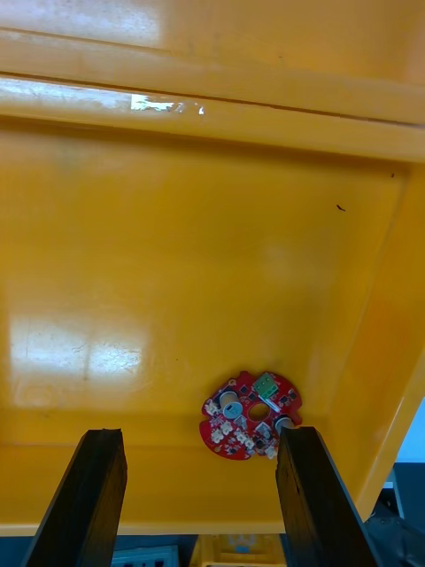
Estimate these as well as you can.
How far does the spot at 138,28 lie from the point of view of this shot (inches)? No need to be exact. 7 inches
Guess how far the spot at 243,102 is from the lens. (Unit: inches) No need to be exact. 6 inches
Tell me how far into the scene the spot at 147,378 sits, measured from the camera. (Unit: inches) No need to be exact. 11 inches
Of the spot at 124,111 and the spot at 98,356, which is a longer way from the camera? the spot at 98,356
